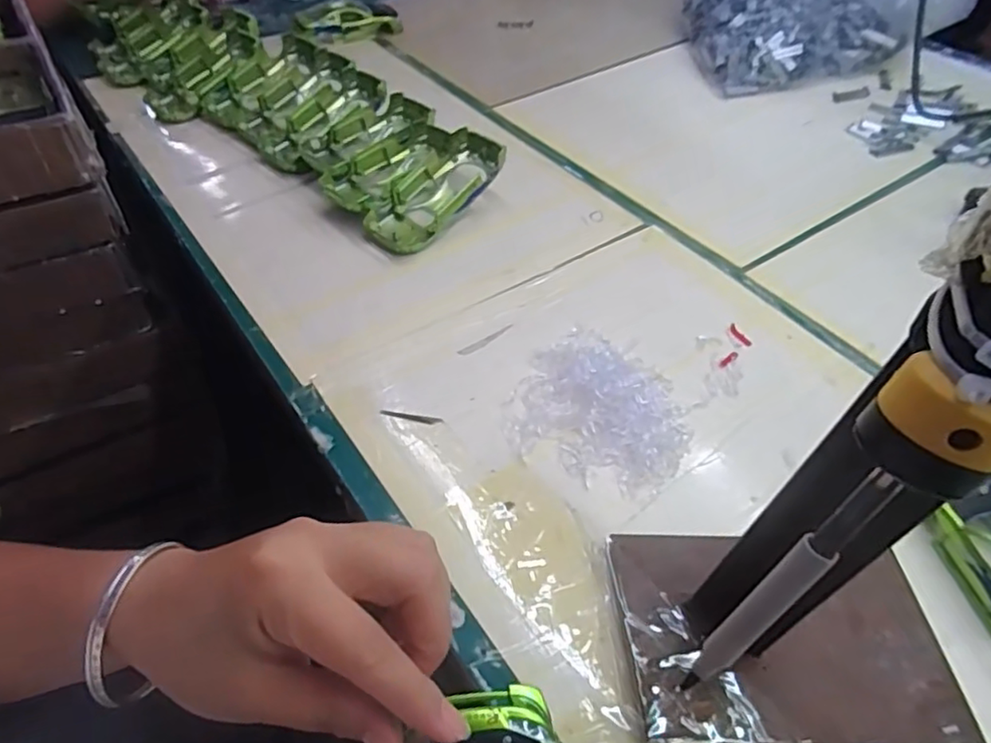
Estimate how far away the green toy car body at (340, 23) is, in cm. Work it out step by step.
Endpoints: (292, 24), (398, 18)
Real size ≈ 12.9 cm
Size in the image = √((398 − 292)² + (24 − 18)²) = 106 px
Focal length ≈ 630 px
Distance from the camera = focal length × real size / size in the image = 630 × 12.9 / 106 = 76.7 cm
